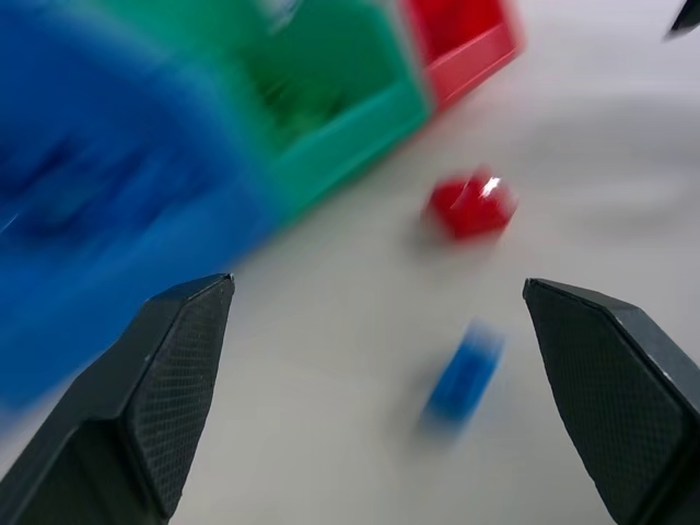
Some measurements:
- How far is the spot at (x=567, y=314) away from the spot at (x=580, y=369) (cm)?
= 1.1
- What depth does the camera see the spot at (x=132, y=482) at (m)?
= 0.061
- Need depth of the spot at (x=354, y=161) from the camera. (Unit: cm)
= 22.0
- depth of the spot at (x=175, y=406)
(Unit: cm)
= 6.8
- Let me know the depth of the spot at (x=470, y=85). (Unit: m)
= 0.277
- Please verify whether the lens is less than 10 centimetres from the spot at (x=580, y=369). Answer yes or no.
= Yes.
